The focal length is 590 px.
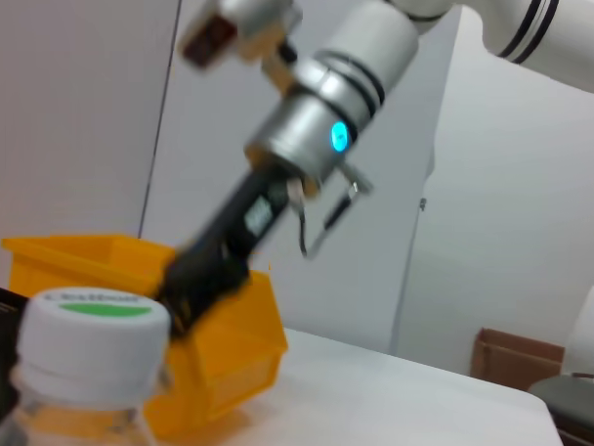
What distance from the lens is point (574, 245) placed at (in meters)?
2.502

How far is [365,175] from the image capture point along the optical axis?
864mm

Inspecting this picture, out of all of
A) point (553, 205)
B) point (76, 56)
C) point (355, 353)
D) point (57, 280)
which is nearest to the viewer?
point (57, 280)

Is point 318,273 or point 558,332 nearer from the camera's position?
point 318,273

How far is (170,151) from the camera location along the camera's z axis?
915mm

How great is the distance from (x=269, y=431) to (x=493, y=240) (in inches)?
87.47

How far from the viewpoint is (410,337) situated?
8.686 ft

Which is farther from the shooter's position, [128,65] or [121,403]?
[128,65]

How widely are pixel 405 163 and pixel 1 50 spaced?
1.723 feet

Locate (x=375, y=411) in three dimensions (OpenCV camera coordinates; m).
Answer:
(0.080, 0.192, 0.608)

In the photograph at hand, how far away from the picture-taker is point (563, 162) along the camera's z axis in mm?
2483

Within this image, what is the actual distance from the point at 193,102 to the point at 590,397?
1884 mm

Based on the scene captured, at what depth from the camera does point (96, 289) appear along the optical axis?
0.154 m

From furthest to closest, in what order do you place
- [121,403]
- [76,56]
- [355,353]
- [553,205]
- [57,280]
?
[553,205] > [355,353] > [76,56] > [57,280] > [121,403]

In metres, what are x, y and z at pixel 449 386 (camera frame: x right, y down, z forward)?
(0.187, 0.201, 0.735)

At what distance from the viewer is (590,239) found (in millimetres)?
2490

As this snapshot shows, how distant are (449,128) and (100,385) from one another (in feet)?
8.395

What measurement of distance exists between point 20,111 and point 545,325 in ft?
7.873

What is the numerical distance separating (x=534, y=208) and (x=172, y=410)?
7.714 ft

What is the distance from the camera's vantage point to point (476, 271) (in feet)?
8.454

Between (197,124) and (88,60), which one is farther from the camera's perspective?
(197,124)

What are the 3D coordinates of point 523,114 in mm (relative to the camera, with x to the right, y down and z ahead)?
(937, -448, 2496)

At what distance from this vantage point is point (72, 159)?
0.728m
